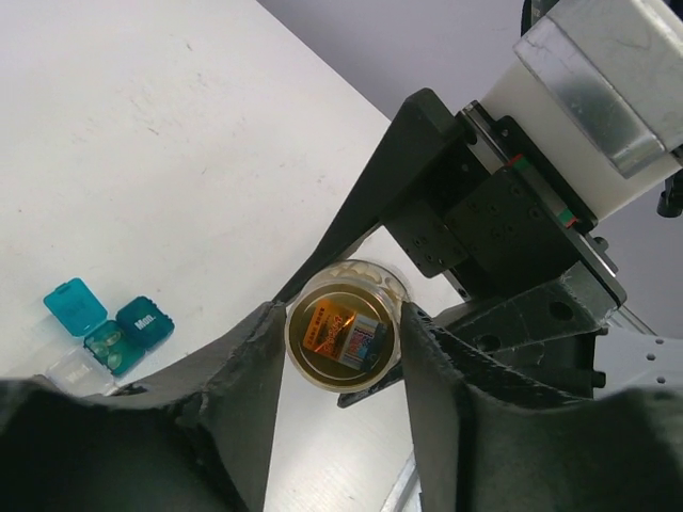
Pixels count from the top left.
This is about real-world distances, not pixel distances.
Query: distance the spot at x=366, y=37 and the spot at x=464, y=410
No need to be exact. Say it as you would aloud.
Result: twenty-five inches
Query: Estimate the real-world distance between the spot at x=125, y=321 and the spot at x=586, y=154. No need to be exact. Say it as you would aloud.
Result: thirteen inches
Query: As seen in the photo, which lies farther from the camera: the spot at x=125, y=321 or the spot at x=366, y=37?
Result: the spot at x=366, y=37
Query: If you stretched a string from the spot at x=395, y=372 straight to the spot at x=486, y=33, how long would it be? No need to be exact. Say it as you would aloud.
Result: twenty inches
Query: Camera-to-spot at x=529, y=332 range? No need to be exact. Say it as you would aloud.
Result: six inches
